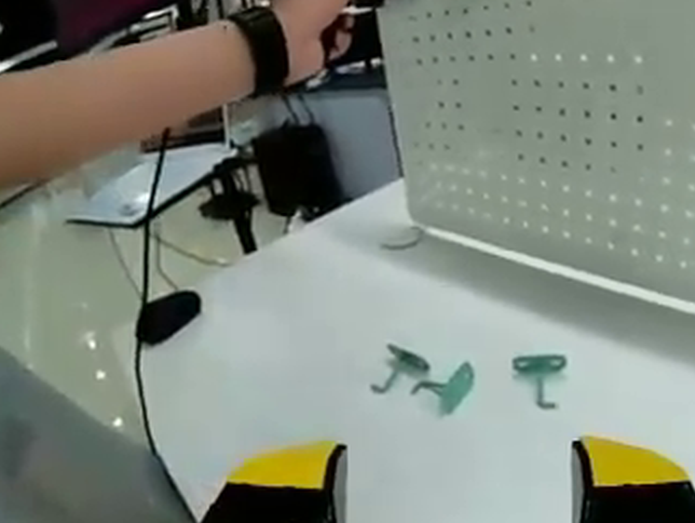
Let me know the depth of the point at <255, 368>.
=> about 0.445m
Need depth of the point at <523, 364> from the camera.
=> about 0.341m
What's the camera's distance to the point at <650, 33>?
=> about 0.261m
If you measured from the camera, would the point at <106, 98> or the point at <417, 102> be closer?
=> the point at <106, 98>
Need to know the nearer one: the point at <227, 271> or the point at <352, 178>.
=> the point at <227, 271>
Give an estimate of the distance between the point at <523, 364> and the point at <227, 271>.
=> about 0.452m
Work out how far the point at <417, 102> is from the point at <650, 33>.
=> about 0.293m
